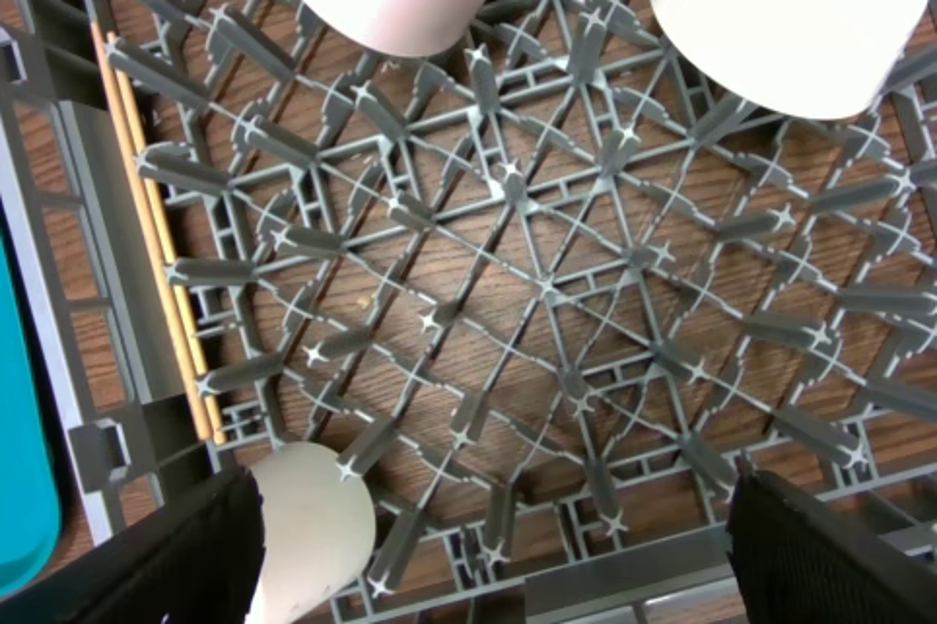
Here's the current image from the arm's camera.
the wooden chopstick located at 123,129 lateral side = left
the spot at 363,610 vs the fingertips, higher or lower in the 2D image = lower
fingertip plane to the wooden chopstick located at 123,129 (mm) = 276
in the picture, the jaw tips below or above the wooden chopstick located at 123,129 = below
